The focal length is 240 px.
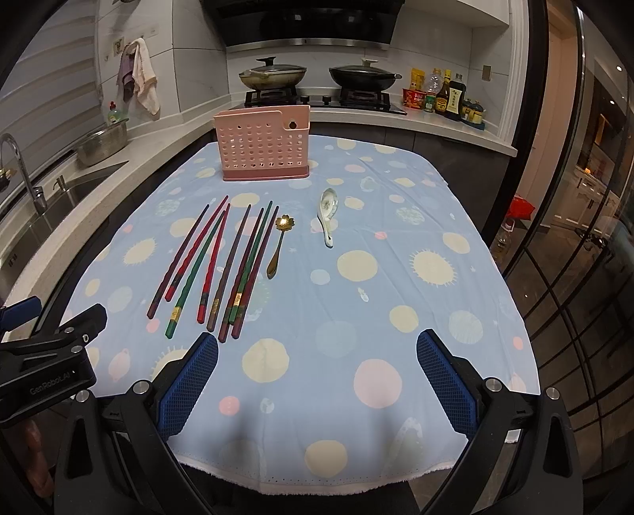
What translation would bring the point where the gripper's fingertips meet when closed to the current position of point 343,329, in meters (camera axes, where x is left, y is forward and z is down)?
(-0.024, 0.114, 0.028)

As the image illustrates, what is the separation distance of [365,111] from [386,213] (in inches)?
25.95

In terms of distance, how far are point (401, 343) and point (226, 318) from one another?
0.603 ft

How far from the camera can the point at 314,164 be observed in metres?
0.526

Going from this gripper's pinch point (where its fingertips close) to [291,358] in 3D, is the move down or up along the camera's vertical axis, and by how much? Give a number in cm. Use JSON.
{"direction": "down", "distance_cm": 5.0}

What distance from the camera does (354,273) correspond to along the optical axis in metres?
0.299

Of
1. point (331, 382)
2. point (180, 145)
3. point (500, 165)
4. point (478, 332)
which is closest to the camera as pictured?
point (331, 382)

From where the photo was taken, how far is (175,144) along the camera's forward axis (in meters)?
0.578

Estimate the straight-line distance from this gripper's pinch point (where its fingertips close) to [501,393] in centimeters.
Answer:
9.4

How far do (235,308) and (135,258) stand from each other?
0.213 metres

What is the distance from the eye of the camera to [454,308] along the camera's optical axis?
261mm

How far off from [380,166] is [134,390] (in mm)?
594

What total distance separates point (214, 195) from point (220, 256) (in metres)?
0.181

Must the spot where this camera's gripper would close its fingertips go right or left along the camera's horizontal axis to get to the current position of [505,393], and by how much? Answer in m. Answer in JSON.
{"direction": "right", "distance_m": 0.063}

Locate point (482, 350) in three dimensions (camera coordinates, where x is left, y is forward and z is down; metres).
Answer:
(-0.183, 0.219, 0.095)

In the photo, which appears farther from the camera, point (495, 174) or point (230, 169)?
point (495, 174)

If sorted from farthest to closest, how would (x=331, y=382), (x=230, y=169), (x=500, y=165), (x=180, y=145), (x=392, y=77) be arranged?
(x=500, y=165) → (x=392, y=77) → (x=180, y=145) → (x=230, y=169) → (x=331, y=382)

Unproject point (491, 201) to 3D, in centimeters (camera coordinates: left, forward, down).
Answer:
(-86.5, 97.2, -32.4)

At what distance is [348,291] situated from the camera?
0.914 feet

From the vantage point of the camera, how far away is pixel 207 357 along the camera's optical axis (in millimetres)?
99

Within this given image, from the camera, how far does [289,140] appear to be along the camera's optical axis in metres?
0.421

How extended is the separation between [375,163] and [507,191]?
0.892m

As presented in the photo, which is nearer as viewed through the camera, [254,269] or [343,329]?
[343,329]

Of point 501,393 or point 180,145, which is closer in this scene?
point 501,393

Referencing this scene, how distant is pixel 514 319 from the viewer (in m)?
0.246

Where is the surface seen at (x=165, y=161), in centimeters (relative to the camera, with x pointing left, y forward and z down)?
(43.0, 54.7, -29.4)

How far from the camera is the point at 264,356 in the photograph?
0.719ft
